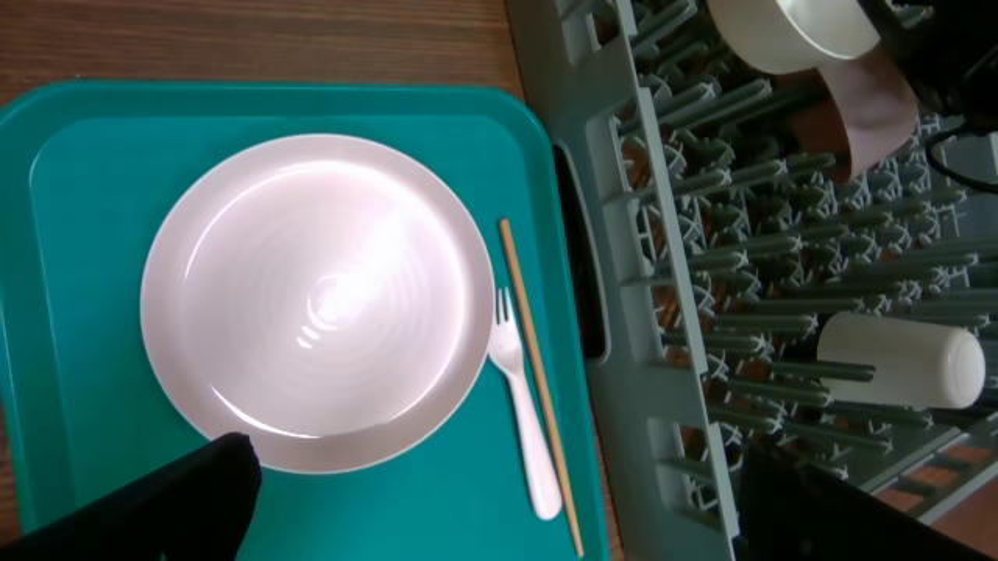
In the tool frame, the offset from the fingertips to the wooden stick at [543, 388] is 3 cm right, 14 cm down and 21 cm forward.
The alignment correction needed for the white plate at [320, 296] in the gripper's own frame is 10 cm left and 6 cm down.
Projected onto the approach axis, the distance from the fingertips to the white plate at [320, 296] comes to 19 cm.
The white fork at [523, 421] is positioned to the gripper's right.
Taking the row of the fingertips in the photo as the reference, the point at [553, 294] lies above it.
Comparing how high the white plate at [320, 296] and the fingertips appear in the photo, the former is higher.
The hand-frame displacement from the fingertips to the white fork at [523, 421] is 1 cm right, 16 cm down and 19 cm forward.
